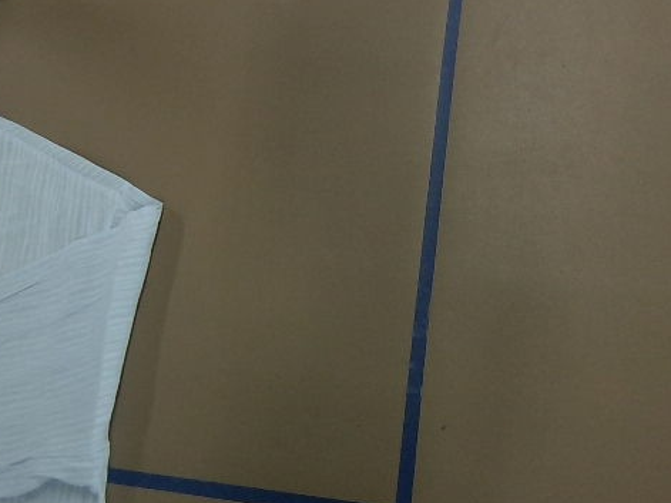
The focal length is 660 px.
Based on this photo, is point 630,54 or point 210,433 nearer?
point 210,433

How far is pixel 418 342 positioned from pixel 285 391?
9.5cm

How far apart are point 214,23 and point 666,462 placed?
45.3 centimetres

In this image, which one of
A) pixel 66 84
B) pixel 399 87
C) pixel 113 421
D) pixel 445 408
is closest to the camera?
pixel 445 408

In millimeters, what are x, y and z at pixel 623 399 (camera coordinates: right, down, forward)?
(182, 94, 413)

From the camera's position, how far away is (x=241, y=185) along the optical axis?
1.607 feet

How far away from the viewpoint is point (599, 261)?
439mm

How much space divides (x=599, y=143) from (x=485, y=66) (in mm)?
101

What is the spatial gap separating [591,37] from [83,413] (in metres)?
0.450

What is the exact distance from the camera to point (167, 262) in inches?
18.95

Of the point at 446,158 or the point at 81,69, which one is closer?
the point at 446,158

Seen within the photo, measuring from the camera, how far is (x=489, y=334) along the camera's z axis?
1.429 ft

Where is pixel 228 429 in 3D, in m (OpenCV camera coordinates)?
(-0.071, 0.119, 0.441)

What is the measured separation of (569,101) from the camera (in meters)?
0.474

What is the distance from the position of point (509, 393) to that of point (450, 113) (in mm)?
205

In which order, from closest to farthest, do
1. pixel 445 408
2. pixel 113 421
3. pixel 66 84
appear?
1. pixel 445 408
2. pixel 113 421
3. pixel 66 84

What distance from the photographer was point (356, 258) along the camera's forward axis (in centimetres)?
46.2

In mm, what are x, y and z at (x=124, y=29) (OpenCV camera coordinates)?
(-172, -182, 542)

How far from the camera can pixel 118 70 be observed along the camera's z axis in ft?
1.747

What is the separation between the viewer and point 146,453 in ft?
1.458

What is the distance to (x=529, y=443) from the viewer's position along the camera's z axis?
413mm

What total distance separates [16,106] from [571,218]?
439 mm

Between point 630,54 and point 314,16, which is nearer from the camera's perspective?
point 630,54
